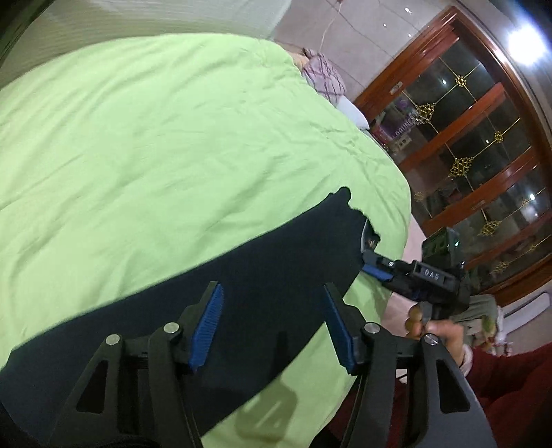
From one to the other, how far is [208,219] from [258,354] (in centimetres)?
14.8

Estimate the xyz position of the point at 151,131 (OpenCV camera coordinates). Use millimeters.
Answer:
(-164, -136, 235)

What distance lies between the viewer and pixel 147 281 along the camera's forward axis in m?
0.170

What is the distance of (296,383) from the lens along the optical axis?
18.7 centimetres

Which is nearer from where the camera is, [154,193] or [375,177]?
[154,193]

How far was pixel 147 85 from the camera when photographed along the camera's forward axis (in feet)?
0.851

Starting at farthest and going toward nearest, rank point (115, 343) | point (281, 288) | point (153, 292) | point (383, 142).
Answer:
point (383, 142) > point (281, 288) > point (153, 292) > point (115, 343)

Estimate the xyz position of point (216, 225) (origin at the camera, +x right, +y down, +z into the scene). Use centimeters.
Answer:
(-6.0, -0.6, 22.4)

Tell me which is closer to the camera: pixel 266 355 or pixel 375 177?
pixel 266 355

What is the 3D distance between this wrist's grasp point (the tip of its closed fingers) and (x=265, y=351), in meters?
0.099

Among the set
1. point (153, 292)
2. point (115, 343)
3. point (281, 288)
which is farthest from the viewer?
point (281, 288)

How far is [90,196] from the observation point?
0.556ft

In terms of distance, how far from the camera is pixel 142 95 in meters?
0.248

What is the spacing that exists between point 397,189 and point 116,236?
56.4 centimetres

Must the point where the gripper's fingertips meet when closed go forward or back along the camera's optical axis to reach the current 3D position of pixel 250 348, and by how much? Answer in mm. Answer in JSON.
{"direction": "forward", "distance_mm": 49}

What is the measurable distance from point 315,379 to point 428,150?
2.273 m

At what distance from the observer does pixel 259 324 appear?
7.60 inches

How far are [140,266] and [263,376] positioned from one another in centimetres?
15.9

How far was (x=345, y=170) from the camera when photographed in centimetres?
37.0

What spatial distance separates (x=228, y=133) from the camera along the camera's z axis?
284mm

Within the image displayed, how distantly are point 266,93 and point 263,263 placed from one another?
0.345 meters

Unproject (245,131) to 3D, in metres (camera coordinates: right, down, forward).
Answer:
(-0.041, -0.151, 0.297)

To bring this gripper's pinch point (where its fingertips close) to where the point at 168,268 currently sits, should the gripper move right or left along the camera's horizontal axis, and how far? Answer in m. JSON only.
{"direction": "left", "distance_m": 0.098}

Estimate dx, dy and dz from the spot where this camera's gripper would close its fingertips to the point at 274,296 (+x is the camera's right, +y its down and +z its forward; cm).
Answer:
(0.2, 3.2, 8.1)

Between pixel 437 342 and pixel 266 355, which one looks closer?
pixel 437 342

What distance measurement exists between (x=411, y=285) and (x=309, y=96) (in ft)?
1.560

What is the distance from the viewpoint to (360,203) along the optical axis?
0.349 meters
